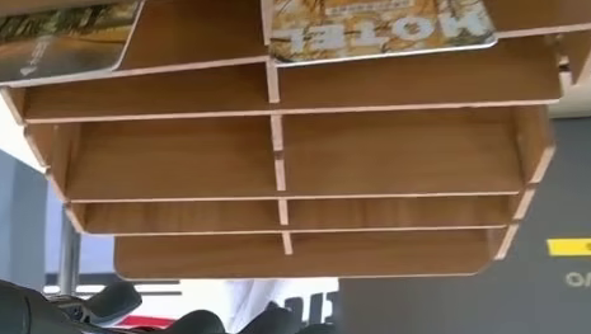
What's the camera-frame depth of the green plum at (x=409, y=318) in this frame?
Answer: I don't see a green plum.
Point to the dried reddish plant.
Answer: This photo doesn't show any dried reddish plant.
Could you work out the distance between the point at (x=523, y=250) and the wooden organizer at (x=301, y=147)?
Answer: It's about 24.8 centimeters.
